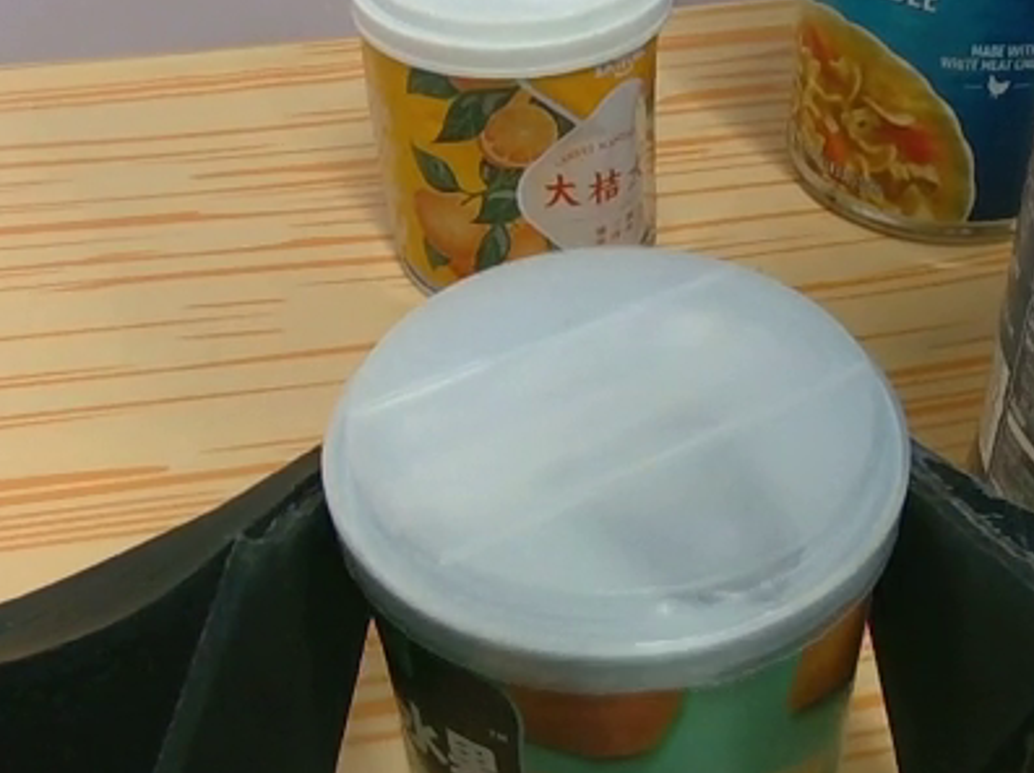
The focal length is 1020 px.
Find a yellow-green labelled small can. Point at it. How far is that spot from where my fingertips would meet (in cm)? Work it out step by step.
Where the fingertips would meet: pixel (619, 446), depth ≈ 14.9 cm
Yellow-green labelled small can: pixel (506, 14), depth ≈ 19.6 cm
Ahead = object depth − fingertip depth = 19.6 − 14.9 = 4.7 cm
Right of the fingertips ≈ -2.2 cm
Down from the fingertips ≈ -7.7 cm
Total distance = √(ahead² + right² + down²) = √(4.7² + (-2.2)² + (-7.7)²) = 9.3 cm
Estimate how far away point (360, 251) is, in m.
0.256
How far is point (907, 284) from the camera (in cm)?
24.7
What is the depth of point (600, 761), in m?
0.096
